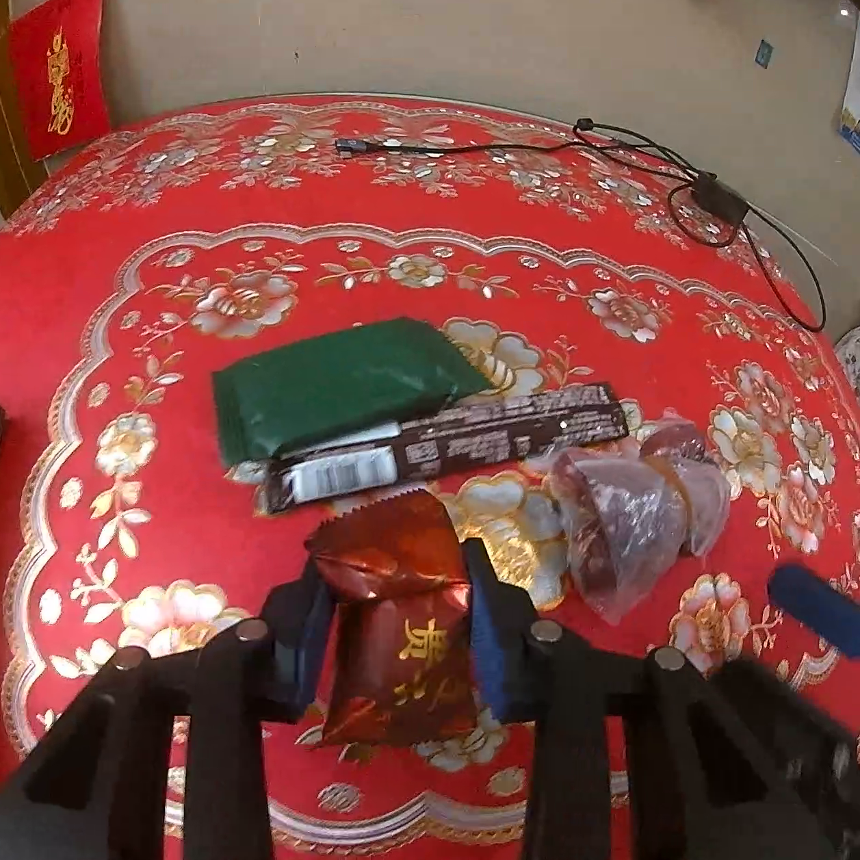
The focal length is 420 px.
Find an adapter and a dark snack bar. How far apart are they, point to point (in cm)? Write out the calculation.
Adapter: at (711, 197), depth ~ 30.5 cm
Dark snack bar: at (451, 443), depth ~ 14.0 cm
Difference in the image plane ~ 42.8 cm
Depth difference = 30.5 - 14.0 = 16.5 cm
Straight-line distance = sqrt(difference in the image plane**2 + depth difference**2) = sqrt(42.8**2 + 16.5**2) = 45.9 cm
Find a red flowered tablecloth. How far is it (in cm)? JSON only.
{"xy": [61, 300], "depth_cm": 17.3}
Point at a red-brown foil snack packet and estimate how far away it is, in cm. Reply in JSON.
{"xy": [404, 628], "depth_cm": 9.3}
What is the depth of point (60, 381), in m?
0.148
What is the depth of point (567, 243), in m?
0.227
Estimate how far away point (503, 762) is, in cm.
10.0
